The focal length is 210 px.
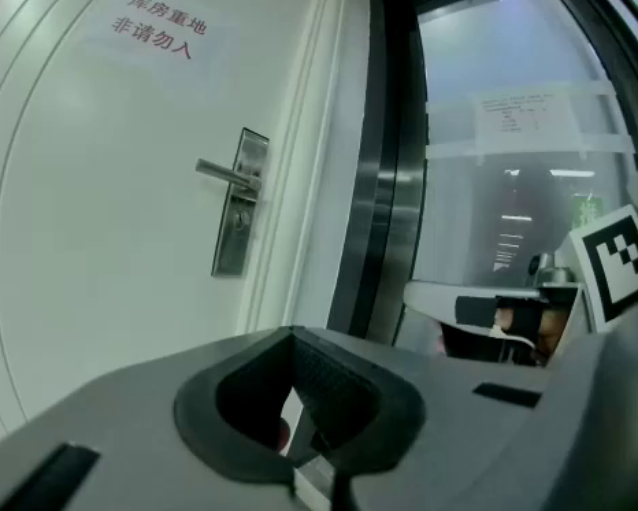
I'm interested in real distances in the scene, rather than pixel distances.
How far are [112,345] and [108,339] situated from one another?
17 millimetres

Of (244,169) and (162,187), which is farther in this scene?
(244,169)

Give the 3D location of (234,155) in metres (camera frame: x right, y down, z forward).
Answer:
(-0.177, -0.214, 0.385)

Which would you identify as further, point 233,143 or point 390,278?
point 390,278

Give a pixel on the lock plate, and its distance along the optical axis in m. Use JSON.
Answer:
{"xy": [240, 203], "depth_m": 0.408}

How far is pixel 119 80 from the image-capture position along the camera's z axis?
183 millimetres

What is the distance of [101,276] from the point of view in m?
0.248

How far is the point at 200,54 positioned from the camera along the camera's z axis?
268 mm

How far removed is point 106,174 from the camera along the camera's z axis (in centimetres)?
22.1

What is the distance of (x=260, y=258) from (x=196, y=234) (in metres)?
0.149

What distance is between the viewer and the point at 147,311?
12.48 inches

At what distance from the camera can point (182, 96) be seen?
0.276m

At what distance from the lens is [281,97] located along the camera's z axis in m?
0.431

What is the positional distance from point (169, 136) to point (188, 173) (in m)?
0.082

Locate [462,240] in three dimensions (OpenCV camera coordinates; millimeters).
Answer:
(422, -35, 563)

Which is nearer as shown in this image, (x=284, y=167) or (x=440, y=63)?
(x=284, y=167)

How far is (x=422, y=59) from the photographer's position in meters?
0.596

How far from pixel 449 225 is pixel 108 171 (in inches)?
32.75
